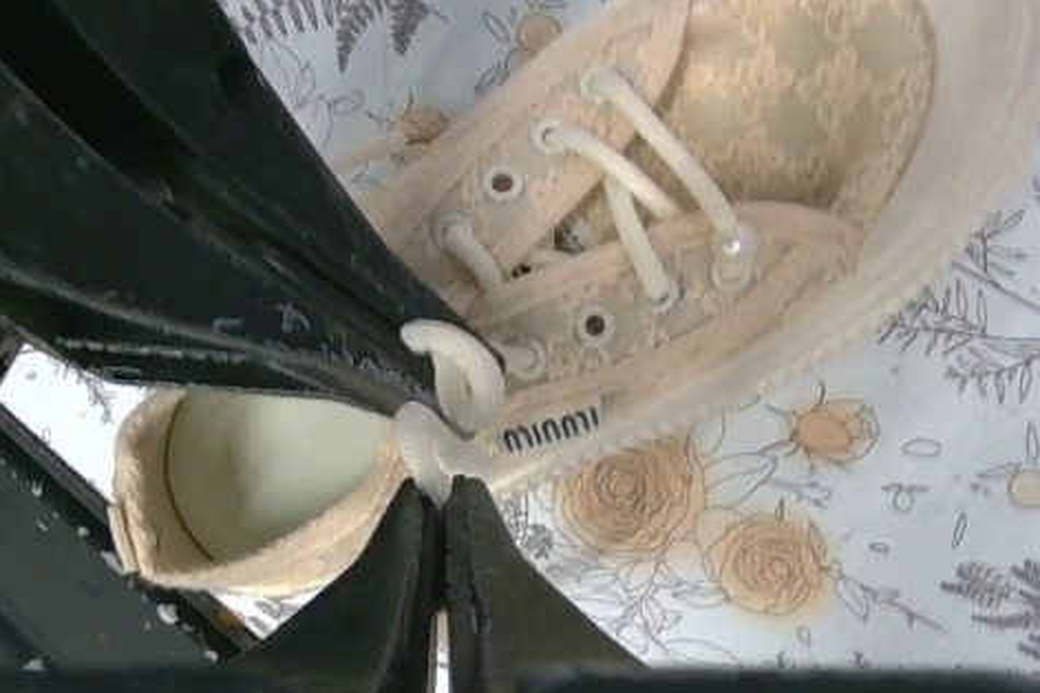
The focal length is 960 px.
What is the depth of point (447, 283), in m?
0.21
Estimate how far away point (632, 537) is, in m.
0.26
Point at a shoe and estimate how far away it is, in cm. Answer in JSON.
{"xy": [793, 102], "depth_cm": 21.3}
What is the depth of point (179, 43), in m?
0.13
